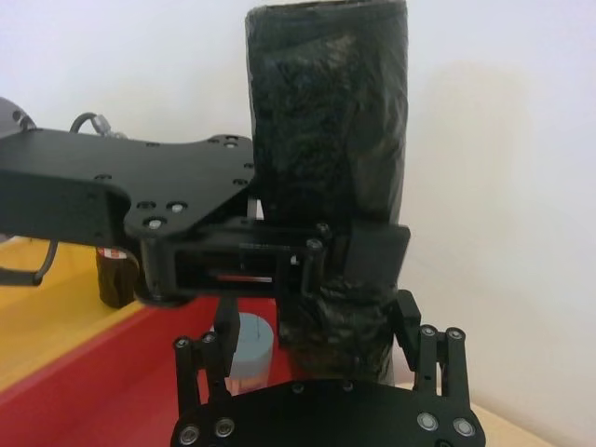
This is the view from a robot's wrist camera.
viewer distance to the surface at (519, 32) (inches):
7.4
the surface at (56, 82)-the surface at (483, 31) closer to camera:
surface at (483, 31)
excess range of the surface at (64, 45) relative to the surface at (112, 261) (inches):
2.3
the surface at (418, 202) depth from viewpoint (inches):
9.9
depth reading for the surface at (544, 359) (inches):
9.4
the surface at (544, 359) → the surface at (64, 45) length (inches):
21.9
